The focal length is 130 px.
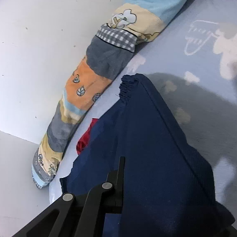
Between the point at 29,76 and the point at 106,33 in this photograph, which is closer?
the point at 106,33

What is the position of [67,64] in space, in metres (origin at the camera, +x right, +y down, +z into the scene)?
(-0.377, -0.398, 0.812)

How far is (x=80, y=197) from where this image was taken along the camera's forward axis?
67mm

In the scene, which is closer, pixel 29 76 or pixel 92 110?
pixel 92 110

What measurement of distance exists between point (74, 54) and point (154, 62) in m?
0.721

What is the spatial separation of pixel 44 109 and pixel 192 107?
1110mm

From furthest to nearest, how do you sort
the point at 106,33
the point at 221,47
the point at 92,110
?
the point at 92,110 > the point at 106,33 > the point at 221,47

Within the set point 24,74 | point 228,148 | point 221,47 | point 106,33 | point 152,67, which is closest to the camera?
point 228,148

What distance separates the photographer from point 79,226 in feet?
0.134

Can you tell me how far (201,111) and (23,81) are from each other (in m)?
1.102

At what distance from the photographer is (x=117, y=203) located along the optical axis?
6.3cm

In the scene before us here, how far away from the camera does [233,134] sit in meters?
0.098

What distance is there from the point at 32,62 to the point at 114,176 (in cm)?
100.2

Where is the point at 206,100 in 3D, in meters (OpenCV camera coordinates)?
(0.120, -0.027, 0.142)

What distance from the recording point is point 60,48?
2.393 ft

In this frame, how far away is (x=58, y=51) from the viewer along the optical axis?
736mm

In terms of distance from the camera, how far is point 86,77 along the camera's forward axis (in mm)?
411

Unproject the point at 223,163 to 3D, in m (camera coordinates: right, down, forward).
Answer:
(0.115, 0.047, 0.098)

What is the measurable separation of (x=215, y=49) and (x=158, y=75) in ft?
0.433

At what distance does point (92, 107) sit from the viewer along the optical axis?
0.489m

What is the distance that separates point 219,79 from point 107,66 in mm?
322

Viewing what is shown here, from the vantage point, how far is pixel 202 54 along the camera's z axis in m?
0.165

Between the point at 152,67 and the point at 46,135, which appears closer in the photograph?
the point at 152,67
